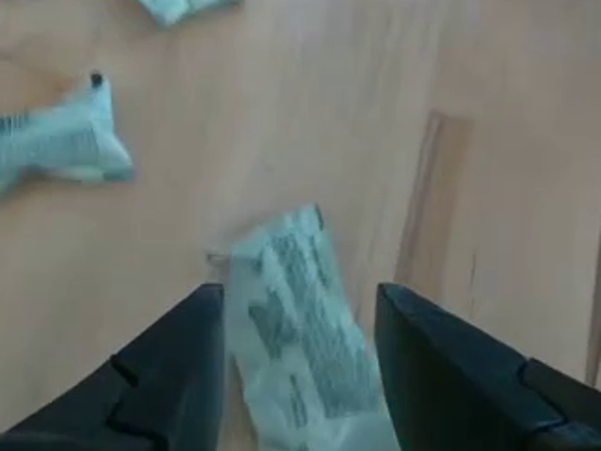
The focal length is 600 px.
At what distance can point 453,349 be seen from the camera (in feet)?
0.259

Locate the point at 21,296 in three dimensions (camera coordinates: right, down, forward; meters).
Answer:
(-0.063, 0.016, 0.133)

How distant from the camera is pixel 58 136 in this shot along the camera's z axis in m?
0.133

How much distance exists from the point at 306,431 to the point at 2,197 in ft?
0.292

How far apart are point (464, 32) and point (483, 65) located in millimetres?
11

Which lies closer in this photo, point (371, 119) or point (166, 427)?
point (166, 427)

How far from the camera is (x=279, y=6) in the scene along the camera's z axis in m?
0.159

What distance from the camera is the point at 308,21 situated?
0.516 ft

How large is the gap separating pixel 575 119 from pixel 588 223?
26 millimetres

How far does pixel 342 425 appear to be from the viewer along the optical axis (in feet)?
0.383

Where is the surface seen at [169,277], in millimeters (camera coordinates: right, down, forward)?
(-30, 12, 135)

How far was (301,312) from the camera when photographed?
0.407ft

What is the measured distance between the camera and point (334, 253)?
0.138m

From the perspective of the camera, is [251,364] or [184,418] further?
[251,364]

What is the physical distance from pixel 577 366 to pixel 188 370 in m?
0.094

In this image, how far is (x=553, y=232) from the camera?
141 millimetres

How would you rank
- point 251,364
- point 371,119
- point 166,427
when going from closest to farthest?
point 166,427
point 251,364
point 371,119

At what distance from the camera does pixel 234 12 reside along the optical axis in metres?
0.157

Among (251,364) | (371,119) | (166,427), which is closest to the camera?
(166,427)

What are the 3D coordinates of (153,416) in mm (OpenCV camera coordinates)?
(-16, 20, 62)

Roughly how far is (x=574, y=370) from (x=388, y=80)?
0.257ft

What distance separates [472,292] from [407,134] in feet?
0.132

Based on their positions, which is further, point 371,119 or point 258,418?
point 371,119
